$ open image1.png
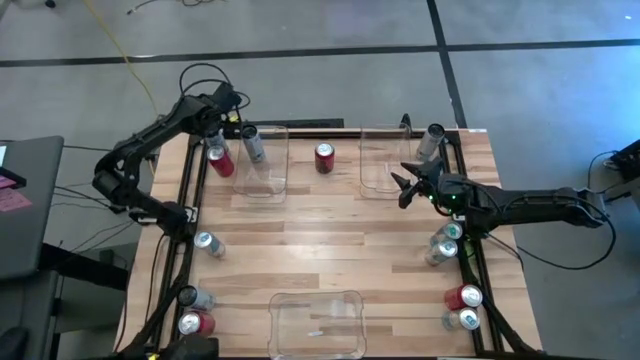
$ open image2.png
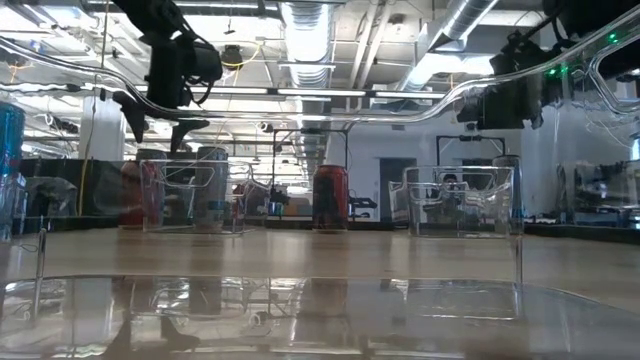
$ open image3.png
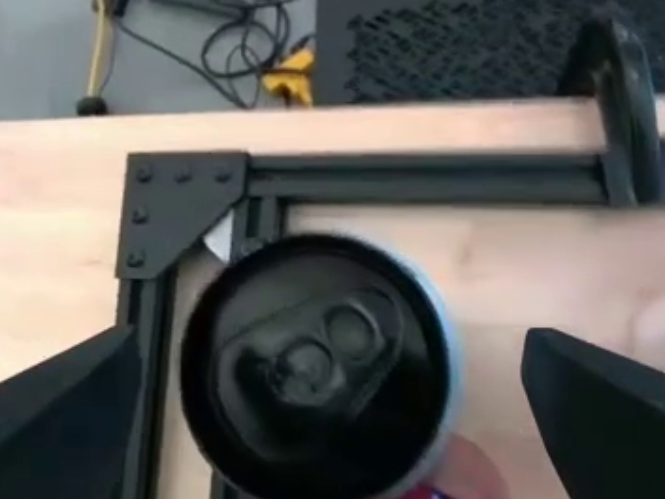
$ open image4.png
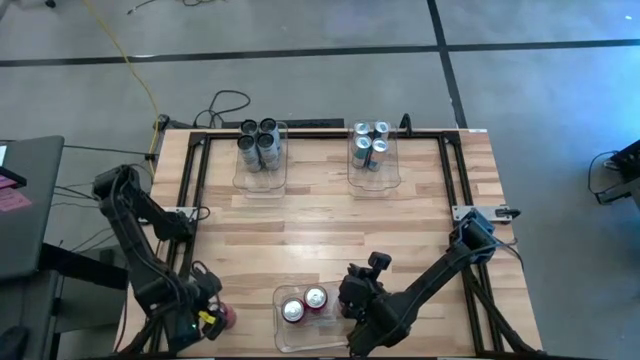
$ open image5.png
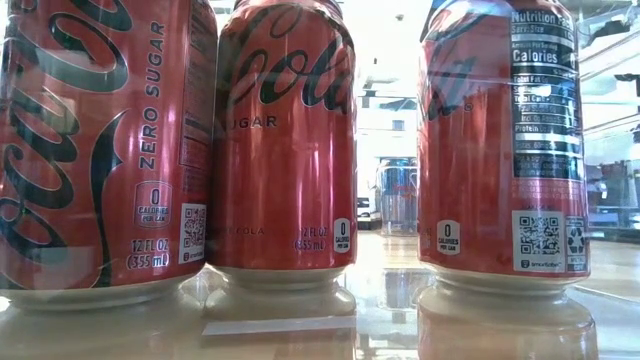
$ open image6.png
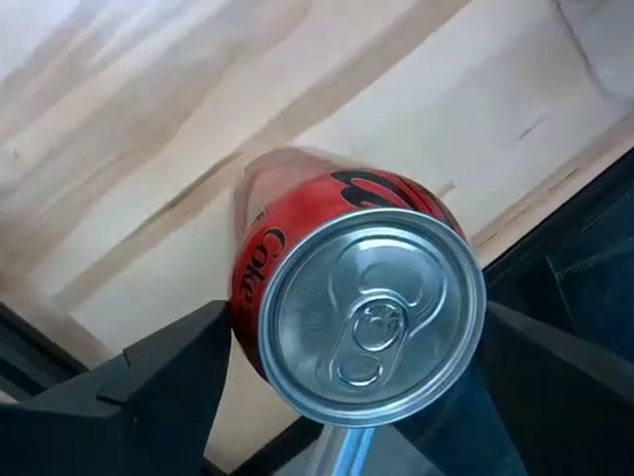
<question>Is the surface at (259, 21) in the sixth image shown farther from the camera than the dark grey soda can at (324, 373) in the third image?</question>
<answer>Yes</answer>
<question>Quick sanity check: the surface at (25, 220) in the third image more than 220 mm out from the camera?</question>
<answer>Yes</answer>
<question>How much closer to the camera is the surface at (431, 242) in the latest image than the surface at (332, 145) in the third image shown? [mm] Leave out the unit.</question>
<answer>199</answer>
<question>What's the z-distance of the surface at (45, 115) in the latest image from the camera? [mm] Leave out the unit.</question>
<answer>176</answer>
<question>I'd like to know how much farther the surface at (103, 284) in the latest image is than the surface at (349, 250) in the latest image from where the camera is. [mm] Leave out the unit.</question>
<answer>119</answer>
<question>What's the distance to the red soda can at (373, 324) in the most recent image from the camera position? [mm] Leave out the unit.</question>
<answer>92</answer>
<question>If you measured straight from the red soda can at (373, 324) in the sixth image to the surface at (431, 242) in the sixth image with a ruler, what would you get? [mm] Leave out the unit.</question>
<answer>21</answer>
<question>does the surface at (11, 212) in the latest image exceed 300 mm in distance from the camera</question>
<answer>No</answer>
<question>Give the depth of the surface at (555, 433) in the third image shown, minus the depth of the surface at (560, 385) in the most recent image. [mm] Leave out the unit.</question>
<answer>28</answer>
